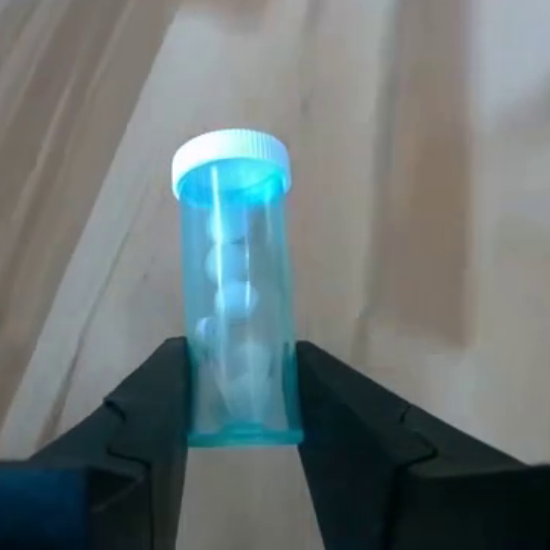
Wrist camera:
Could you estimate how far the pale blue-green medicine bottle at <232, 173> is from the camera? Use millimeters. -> About 100 millimeters.
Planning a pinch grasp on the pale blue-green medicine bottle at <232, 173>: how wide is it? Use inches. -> About 0.9 inches.
